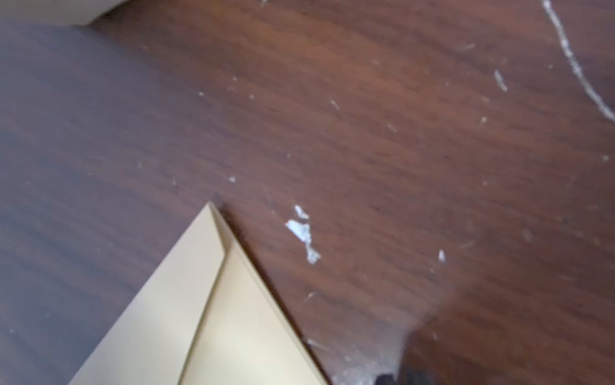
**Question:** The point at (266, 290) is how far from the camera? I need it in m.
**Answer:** 0.116m.

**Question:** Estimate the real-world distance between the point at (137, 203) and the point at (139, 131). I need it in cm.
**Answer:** 2.3cm.

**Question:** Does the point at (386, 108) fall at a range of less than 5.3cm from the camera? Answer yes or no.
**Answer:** No.

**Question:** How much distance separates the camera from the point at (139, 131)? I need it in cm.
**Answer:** 14.3cm.

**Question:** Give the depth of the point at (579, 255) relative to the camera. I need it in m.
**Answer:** 0.074m.

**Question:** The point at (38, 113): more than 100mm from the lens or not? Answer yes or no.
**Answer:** Yes.

